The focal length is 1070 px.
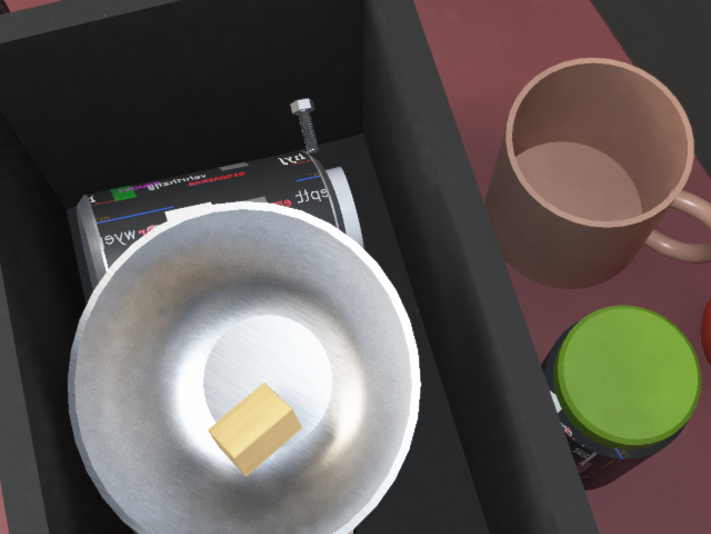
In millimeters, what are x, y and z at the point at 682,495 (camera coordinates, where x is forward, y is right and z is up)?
(547, 168, -117)

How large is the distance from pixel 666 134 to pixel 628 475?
0.578 ft

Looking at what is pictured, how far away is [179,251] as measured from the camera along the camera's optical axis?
1.441 ft

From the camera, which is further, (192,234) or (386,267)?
(386,267)

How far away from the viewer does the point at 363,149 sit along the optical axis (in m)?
0.610

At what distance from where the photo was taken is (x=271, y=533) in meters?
0.423

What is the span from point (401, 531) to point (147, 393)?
0.162 m

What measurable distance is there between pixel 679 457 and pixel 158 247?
0.296m

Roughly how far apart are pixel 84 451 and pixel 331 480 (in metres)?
0.099

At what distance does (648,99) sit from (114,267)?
11.06 inches

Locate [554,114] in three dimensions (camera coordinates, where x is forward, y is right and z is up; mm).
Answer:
(576, 108, 83)

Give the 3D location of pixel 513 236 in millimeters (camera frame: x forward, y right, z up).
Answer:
(556, 83, 16)

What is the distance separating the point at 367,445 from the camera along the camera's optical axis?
430 mm

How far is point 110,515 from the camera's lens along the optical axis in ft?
1.616

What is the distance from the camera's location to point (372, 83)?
528mm

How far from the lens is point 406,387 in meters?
0.412

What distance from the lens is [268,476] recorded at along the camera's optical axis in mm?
447

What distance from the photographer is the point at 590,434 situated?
440mm

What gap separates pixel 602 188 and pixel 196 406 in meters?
0.273
